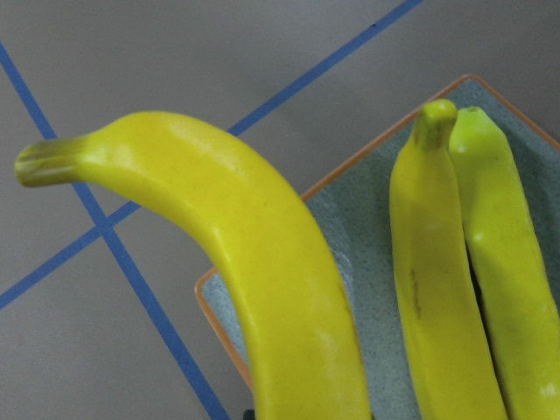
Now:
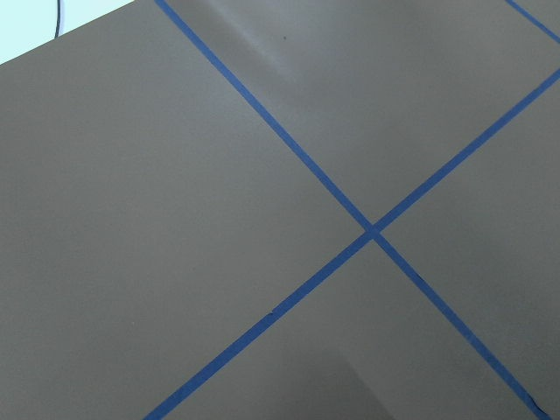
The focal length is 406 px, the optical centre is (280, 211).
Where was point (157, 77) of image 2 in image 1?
out of view
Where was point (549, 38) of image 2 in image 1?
out of view
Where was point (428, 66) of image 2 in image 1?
out of view
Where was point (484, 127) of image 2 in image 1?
out of view
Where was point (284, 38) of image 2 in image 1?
out of view
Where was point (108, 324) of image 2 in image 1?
[195, 44]
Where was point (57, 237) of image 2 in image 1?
out of view
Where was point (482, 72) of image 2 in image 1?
out of view
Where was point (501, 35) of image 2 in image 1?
out of view
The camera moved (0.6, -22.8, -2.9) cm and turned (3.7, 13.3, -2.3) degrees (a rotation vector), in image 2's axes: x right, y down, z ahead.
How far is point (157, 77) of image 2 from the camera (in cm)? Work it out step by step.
Same point in image 1: out of view, so can't triangulate
Estimated depth ≈ 46.3 cm
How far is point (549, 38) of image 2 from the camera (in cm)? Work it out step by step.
Same point in image 1: out of view, so can't triangulate
Estimated depth ≈ 55.0 cm
